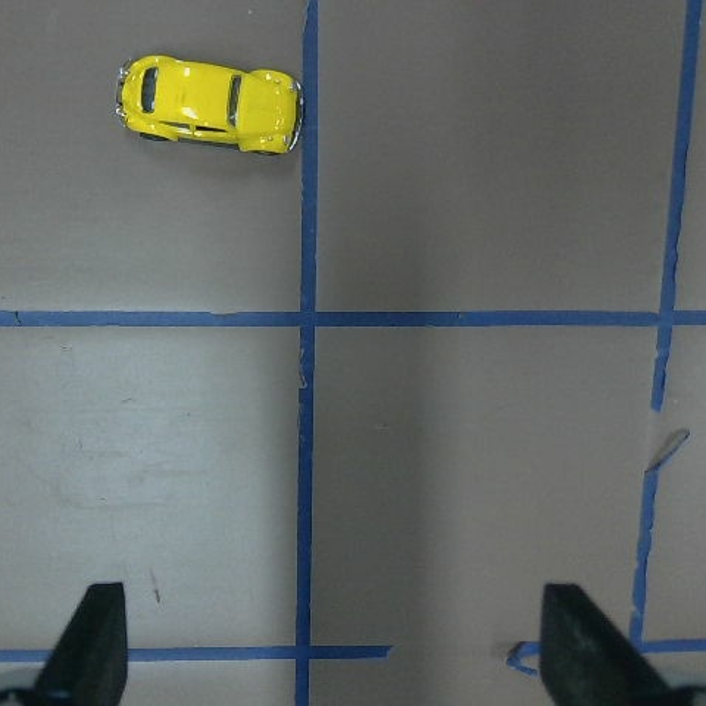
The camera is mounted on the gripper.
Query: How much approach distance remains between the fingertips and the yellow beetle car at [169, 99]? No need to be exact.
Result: 26 centimetres more.
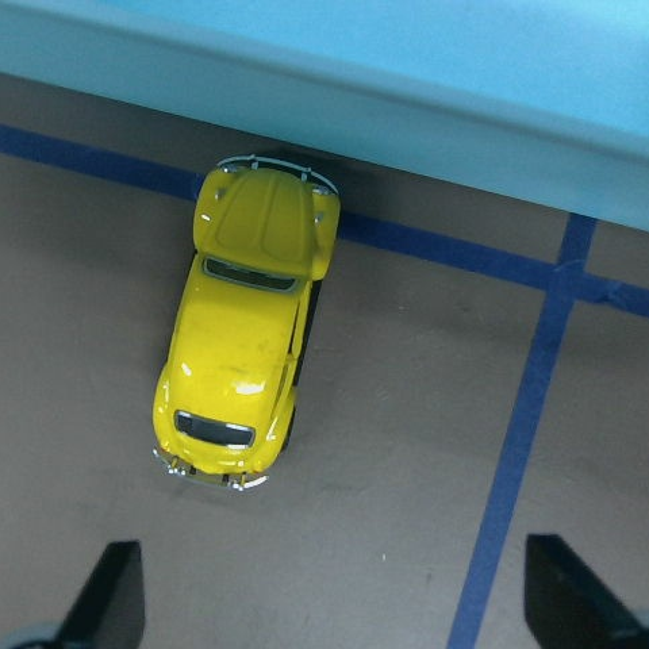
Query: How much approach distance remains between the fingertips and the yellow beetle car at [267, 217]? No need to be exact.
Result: 5 centimetres more.
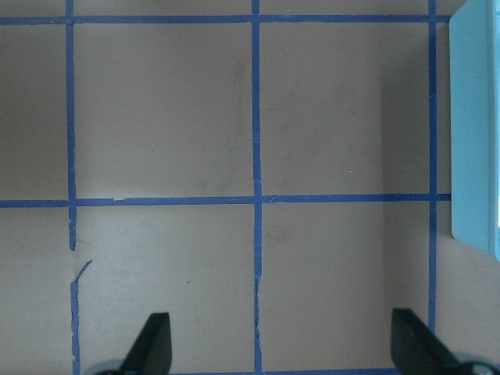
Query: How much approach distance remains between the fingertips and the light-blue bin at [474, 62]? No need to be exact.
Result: 28 centimetres more.
